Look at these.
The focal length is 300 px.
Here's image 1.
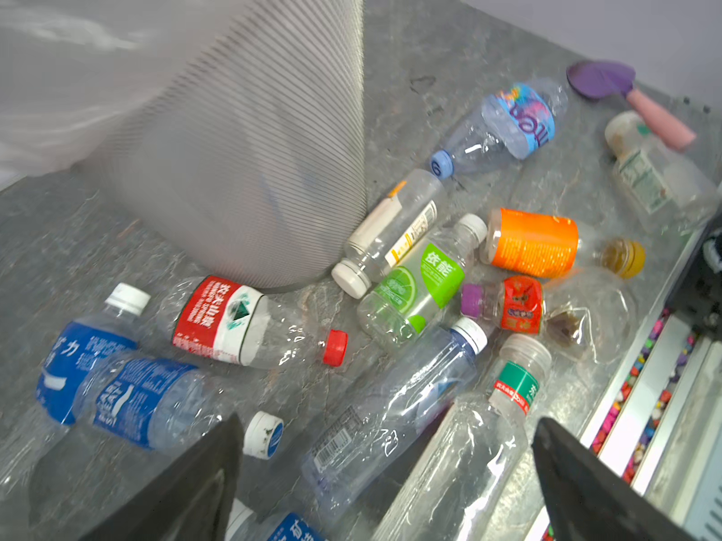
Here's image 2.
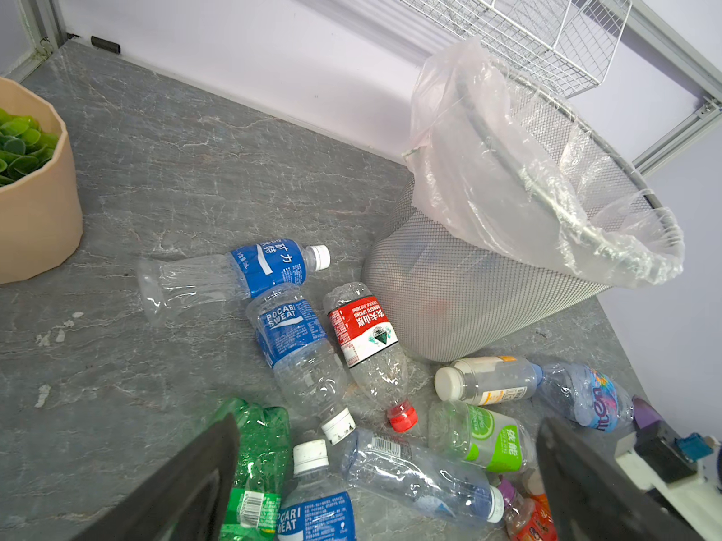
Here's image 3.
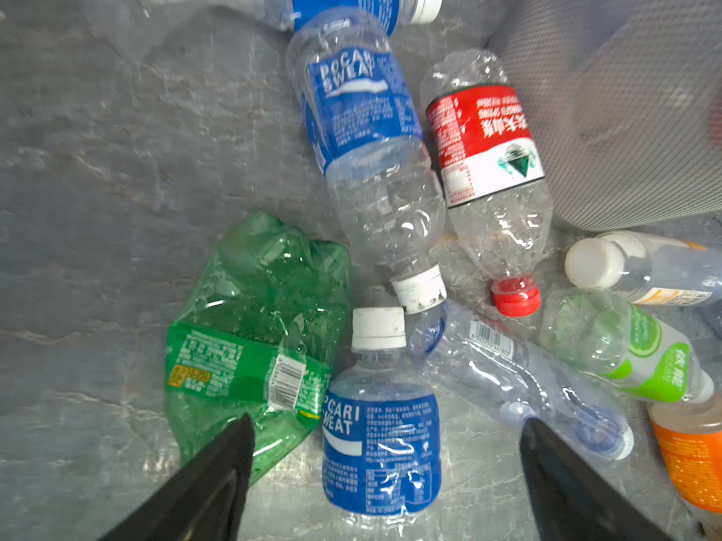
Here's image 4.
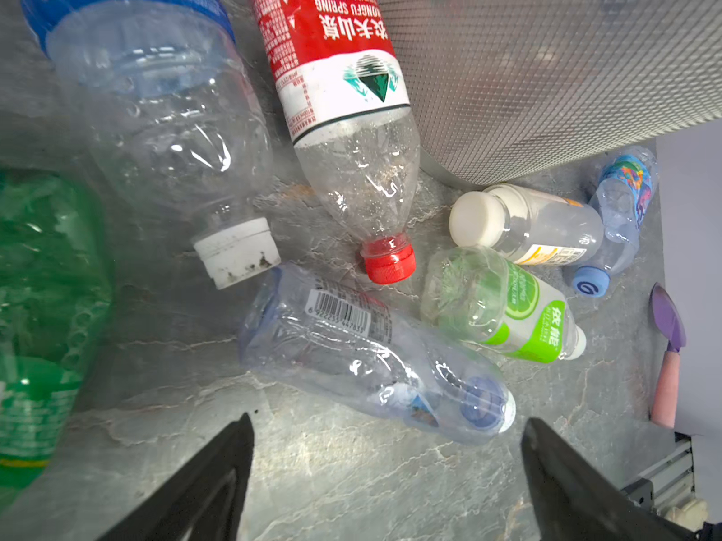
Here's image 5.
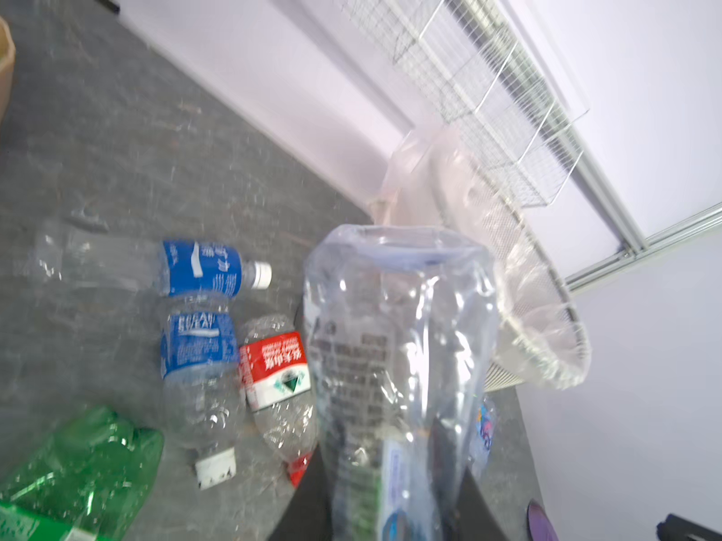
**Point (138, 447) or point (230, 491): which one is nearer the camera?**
point (138, 447)

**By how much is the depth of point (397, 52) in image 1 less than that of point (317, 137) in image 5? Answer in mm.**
108

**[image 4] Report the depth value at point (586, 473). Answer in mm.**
68

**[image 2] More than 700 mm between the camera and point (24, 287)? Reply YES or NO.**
NO

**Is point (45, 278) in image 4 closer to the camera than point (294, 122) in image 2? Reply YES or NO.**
YES

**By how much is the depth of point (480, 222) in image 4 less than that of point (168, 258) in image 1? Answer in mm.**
173

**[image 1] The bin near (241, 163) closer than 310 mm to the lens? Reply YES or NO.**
YES

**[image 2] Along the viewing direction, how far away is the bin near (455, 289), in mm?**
307

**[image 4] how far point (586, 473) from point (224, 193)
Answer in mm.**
140

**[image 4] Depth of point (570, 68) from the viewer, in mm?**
129

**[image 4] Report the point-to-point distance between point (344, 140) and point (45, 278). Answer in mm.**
122

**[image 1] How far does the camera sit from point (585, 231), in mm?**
344

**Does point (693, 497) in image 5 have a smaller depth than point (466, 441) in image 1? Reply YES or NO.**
NO

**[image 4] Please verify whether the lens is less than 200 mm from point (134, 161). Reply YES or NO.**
YES

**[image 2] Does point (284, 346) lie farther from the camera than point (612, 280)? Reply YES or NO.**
YES

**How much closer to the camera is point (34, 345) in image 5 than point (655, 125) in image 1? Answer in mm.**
124

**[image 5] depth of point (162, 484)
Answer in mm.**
277

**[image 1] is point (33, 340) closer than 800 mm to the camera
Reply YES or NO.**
YES

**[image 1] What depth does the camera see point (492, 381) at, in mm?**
261

